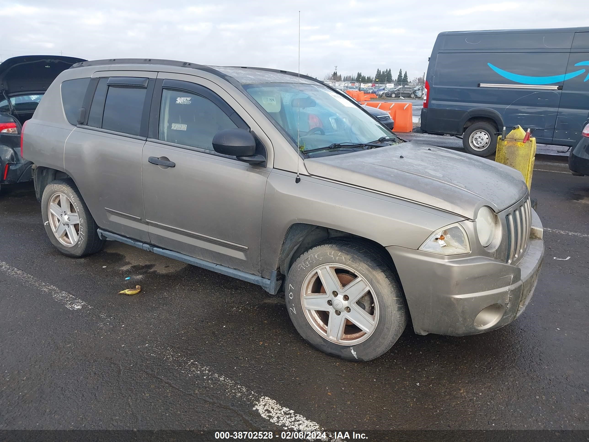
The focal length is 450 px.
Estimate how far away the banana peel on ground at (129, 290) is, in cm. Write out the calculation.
Edges: (118, 293), (140, 286)
Real span ≈ 19.8 cm
Span in pixels = √((140 - 118)² + (293 - 286)²) = 23 px
Distance from the camera = focal length · real span / span in pixels = 450 · 19.8 / 23 = 387.4 cm
